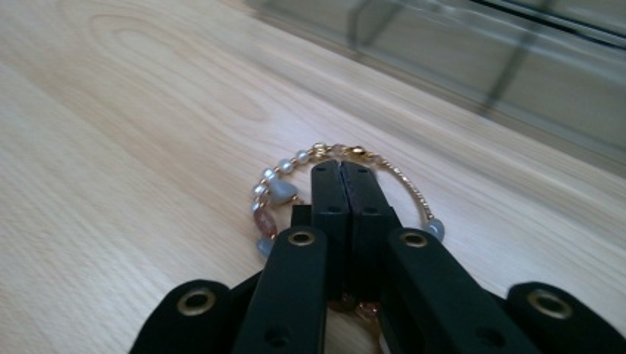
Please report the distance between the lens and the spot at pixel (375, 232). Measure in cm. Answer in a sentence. The spot at pixel (375, 232) sits about 7.7 centimetres away.
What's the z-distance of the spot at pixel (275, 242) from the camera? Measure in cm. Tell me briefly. Estimated at 7.1 centimetres.
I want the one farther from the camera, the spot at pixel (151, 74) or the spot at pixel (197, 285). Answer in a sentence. The spot at pixel (151, 74) is the farther one.
